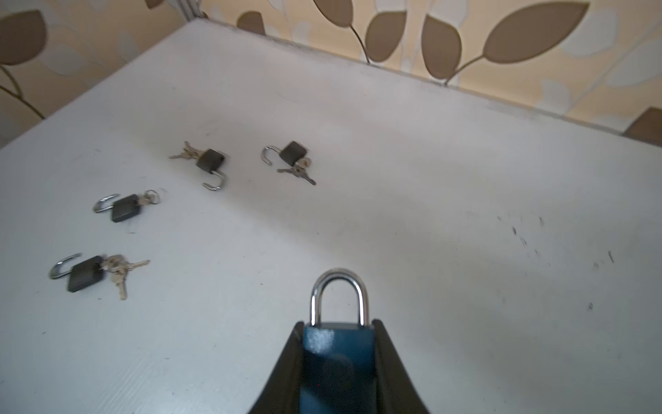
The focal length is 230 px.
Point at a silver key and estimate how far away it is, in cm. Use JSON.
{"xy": [116, 265], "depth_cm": 28.6}
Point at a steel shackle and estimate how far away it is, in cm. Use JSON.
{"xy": [336, 273], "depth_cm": 9.3}
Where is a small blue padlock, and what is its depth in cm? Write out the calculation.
Position in the image: (339, 383)
Edge pixels: (302, 341), (374, 341)
Size in the image = 374 - 302 = 72 px
Actual size: about 2.4 cm
Distance from the camera = focal length * actual size / size in the image = 230 * 2.4 / 72 = 7.7 cm
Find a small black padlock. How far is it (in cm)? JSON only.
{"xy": [86, 272], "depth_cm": 27.3}
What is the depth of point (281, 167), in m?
0.348
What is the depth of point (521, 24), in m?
0.333
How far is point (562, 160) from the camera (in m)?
0.326
